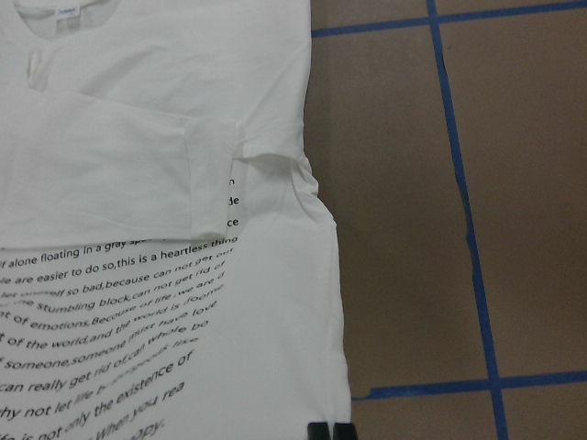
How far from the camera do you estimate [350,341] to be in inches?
16.51

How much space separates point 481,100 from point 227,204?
301 millimetres

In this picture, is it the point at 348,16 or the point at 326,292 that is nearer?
the point at 326,292

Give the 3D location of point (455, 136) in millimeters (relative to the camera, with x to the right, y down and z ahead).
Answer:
(174, -89, 459)

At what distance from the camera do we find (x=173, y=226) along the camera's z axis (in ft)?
1.418

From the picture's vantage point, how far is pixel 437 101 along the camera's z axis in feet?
1.539

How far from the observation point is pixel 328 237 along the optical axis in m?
0.423

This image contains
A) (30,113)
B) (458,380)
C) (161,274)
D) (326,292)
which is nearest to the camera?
(326,292)

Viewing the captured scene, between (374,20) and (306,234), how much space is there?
267 mm

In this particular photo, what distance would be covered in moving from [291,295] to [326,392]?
0.097 meters

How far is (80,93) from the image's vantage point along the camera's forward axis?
0.483 meters

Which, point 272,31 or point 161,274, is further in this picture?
point 272,31

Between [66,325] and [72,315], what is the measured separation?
11 mm

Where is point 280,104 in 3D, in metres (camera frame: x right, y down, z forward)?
(-0.016, -0.125, 0.468)

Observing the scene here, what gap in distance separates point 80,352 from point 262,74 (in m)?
0.343

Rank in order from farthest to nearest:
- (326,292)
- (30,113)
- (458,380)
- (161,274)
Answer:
1. (30,113)
2. (161,274)
3. (458,380)
4. (326,292)

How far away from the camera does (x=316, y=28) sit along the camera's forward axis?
19.60 inches

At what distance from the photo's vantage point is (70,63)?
492 millimetres

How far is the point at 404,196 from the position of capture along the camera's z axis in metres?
0.447

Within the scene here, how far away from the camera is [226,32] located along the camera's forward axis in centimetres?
49.5

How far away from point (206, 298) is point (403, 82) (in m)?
0.317

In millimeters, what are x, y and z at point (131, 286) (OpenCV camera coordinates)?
(-170, 71, 442)
